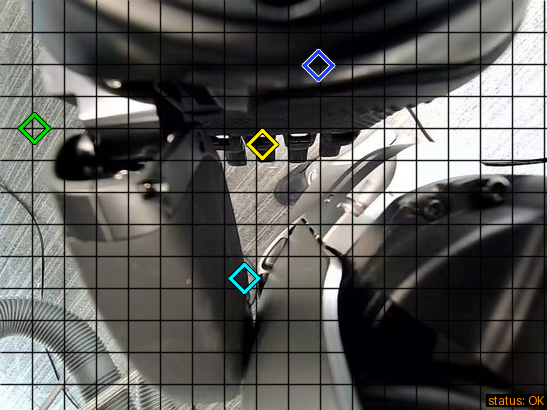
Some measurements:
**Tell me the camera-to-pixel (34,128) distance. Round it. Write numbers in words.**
Twenty-six inches

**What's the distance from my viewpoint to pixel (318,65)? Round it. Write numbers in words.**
Two inches

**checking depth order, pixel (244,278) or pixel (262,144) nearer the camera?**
Pixel (244,278)

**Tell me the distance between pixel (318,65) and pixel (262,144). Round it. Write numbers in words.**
Three inches

